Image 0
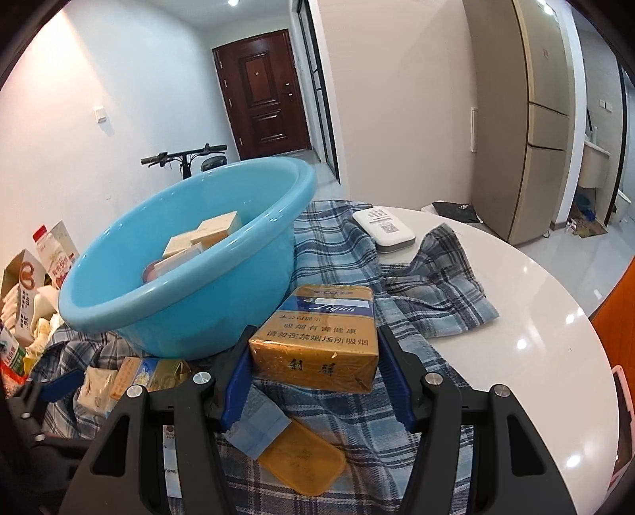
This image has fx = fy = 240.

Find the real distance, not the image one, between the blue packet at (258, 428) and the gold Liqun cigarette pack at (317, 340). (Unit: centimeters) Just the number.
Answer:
9.1
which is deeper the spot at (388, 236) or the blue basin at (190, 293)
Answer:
spot at (388, 236)
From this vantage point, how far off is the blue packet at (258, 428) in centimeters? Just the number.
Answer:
12.8
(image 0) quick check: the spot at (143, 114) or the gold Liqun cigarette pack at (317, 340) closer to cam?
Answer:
gold Liqun cigarette pack at (317, 340)
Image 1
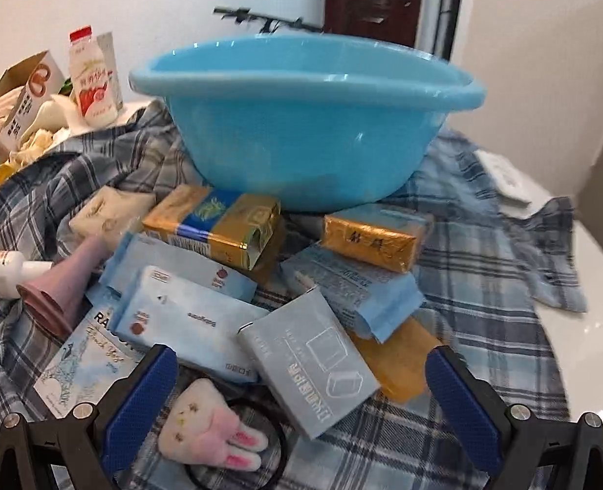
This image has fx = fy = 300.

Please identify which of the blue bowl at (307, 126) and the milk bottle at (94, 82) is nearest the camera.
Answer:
blue bowl
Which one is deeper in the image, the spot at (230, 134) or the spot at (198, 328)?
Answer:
spot at (230, 134)
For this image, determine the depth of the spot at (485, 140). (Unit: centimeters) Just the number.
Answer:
124.8
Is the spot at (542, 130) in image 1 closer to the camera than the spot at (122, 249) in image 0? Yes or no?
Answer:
No.
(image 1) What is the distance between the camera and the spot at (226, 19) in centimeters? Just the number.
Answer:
130.3
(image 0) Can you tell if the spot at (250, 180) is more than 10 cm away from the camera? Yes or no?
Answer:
Yes.
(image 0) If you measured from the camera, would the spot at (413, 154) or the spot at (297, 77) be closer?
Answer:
spot at (413, 154)
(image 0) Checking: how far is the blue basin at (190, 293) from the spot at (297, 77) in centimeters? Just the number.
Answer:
397.0
